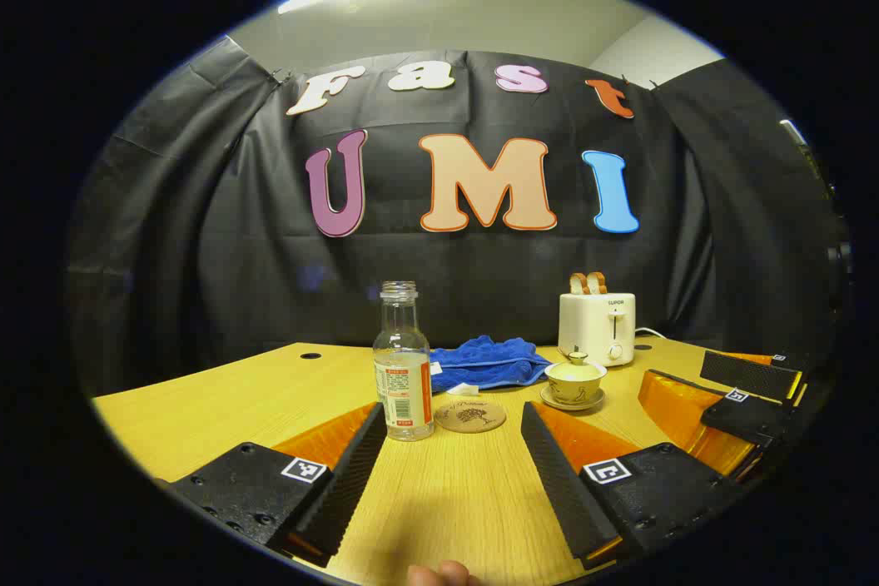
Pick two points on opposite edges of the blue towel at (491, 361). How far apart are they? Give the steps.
Physical size ~ 19.2 cm
Endpoints: (440, 365), (544, 358)
Size in pixels = sqrt((544 - 440)**2 + (365 - 358)**2) = 104 px
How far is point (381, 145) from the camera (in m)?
0.626
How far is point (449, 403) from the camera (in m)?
0.372
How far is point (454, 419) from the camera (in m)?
0.316
